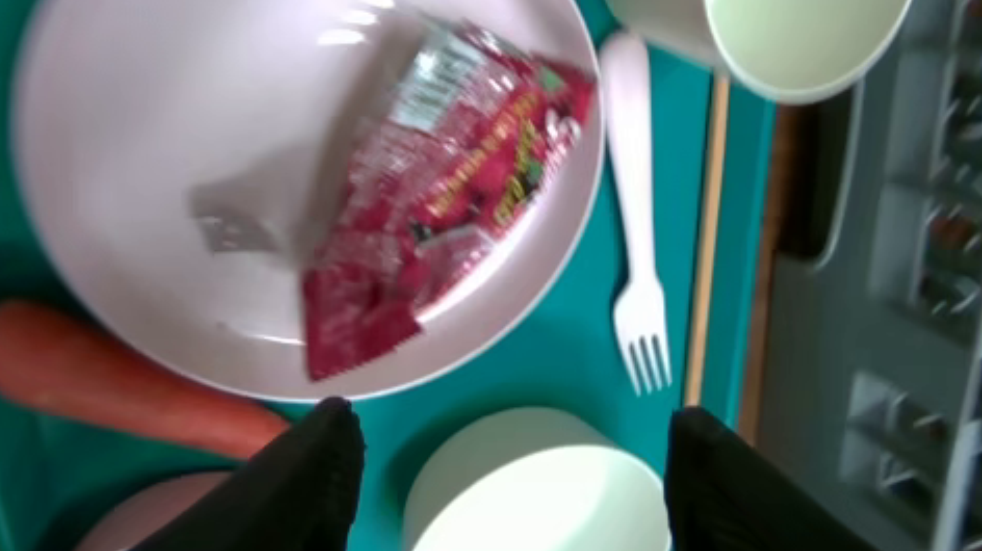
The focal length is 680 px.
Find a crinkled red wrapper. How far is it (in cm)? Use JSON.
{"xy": [460, 156], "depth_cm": 22.1}
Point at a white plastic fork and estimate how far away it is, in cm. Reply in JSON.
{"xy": [641, 304], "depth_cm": 30.0}
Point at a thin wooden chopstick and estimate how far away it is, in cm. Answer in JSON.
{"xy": [714, 161], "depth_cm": 29.3}
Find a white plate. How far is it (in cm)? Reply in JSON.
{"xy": [219, 17], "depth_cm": 21.4}
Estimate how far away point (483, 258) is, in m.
0.251
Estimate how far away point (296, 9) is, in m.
0.222
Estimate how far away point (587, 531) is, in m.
0.325
